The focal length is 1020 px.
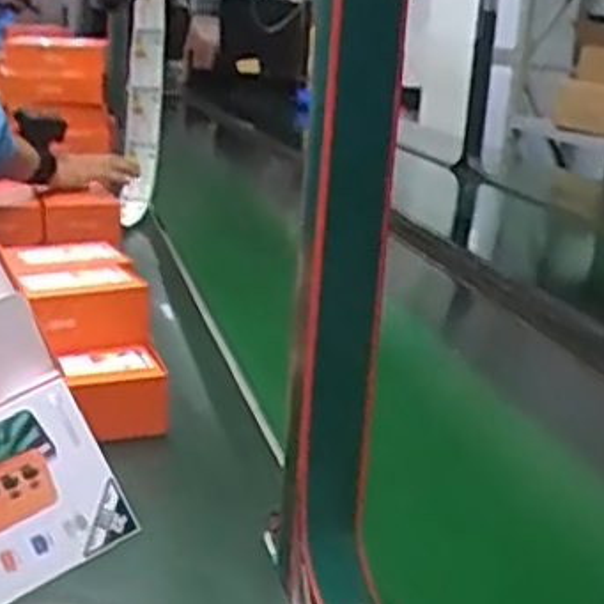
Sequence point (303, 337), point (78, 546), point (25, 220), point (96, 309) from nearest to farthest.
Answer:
point (78, 546), point (303, 337), point (96, 309), point (25, 220)

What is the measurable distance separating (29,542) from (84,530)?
2.9 centimetres

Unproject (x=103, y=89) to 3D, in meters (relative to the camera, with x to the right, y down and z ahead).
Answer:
(-0.422, -0.453, 2.178)

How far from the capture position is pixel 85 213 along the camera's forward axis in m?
1.34

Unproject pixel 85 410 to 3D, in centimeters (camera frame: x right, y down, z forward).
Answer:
(-17.9, 9.0, 85.6)

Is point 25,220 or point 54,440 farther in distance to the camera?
point 25,220

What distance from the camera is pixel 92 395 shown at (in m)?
0.86

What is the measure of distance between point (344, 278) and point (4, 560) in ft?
0.81

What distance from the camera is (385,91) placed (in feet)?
1.96

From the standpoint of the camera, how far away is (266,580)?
68.5 cm

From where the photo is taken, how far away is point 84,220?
1.34 metres

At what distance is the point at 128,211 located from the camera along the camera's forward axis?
1.74 meters

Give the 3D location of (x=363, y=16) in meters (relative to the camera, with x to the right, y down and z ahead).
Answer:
(0.035, -0.160, 0.566)

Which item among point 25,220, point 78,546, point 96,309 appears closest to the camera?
point 78,546

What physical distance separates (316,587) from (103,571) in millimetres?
140

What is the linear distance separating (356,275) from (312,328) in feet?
0.14

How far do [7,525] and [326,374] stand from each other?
0.21 m

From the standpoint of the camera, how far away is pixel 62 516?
56.2 cm

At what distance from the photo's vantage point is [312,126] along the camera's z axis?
1.955ft

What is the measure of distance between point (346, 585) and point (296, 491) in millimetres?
70

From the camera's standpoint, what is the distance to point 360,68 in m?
0.58

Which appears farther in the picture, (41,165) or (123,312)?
(41,165)
